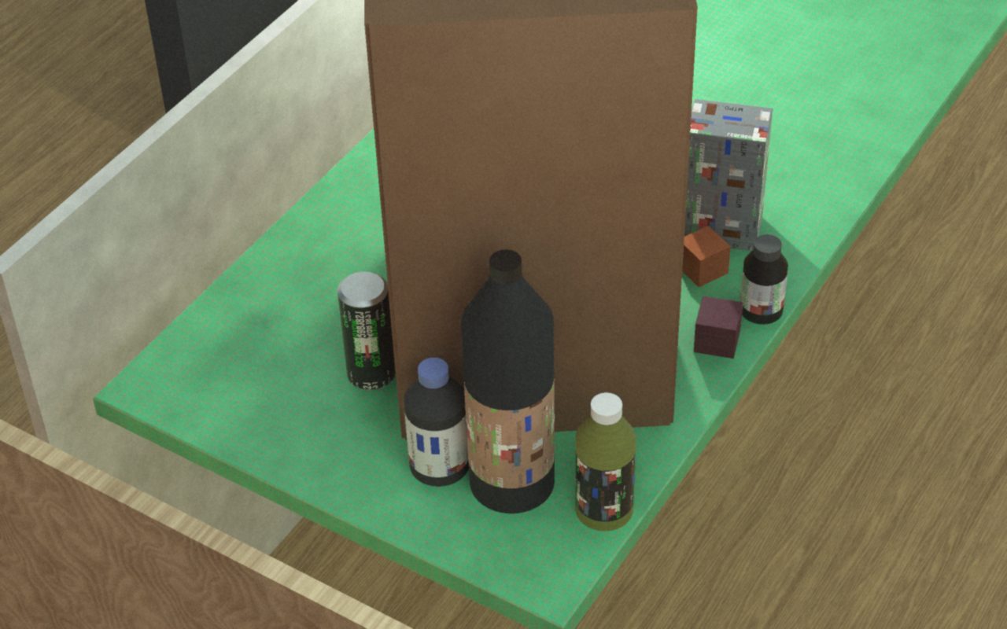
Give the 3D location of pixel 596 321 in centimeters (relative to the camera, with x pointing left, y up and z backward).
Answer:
(-9.3, -0.7, -192.0)

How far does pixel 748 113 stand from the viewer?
2.145 metres

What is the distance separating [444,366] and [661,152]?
1.038 feet

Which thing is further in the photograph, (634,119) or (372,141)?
(372,141)

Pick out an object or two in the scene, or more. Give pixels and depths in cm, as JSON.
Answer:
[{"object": "cube", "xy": [705, 256], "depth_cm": 215.9}]

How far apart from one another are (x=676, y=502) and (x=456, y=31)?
1297 millimetres

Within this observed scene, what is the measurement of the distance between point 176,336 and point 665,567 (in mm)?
897

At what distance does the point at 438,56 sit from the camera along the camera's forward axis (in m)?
1.679

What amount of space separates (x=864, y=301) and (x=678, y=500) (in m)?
0.524

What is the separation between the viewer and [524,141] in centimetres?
175.2

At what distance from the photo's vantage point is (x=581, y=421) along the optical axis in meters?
2.023

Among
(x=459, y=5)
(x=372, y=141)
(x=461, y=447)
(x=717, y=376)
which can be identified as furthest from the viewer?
(x=372, y=141)

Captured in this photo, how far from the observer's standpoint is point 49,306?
2094 mm

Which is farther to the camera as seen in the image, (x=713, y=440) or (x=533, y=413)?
(x=713, y=440)

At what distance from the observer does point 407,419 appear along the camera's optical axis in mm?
1935

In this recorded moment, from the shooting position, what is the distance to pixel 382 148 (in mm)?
1749

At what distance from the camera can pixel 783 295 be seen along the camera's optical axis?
83.57 inches

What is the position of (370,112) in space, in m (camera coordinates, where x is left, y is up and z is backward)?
(0.175, 0.267, -2.548)
